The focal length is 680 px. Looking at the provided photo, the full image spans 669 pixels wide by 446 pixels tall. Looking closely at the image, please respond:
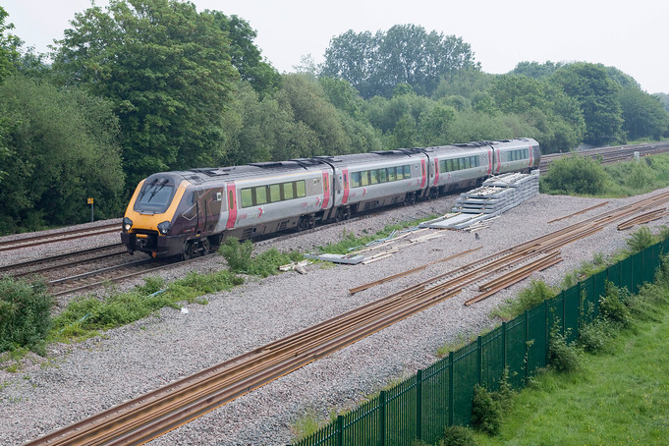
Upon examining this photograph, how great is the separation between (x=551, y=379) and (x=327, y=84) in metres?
60.1

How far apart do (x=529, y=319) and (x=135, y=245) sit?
1398 cm

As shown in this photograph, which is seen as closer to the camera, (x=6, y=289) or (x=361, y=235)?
(x=6, y=289)

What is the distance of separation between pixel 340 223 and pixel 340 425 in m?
22.8

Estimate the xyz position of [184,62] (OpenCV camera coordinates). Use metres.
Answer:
(-8.45, -9.04, 38.02)

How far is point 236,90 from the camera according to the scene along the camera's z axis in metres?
44.9

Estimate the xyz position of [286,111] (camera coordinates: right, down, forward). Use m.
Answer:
(-3.50, -8.12, 49.12)

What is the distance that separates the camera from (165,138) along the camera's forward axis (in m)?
37.4

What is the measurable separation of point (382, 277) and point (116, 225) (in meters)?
14.9

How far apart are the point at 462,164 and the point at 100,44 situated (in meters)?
22.2

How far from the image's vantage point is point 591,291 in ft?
55.8

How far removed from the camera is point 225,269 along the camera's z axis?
22141mm

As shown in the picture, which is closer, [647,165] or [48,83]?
[48,83]

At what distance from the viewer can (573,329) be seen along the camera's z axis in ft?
52.4

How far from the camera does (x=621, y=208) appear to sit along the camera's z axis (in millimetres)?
36118

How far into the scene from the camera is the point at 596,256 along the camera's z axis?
23.4 metres

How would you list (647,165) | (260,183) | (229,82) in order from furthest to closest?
(647,165)
(229,82)
(260,183)

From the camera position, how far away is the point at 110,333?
639 inches

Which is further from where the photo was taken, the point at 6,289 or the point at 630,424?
the point at 6,289

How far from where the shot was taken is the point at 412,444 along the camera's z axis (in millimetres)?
10396

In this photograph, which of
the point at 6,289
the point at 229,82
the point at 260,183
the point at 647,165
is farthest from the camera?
the point at 647,165

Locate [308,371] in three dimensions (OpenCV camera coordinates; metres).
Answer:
(-0.50, 2.93, 13.33)

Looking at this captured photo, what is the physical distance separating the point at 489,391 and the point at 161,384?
20.5 feet
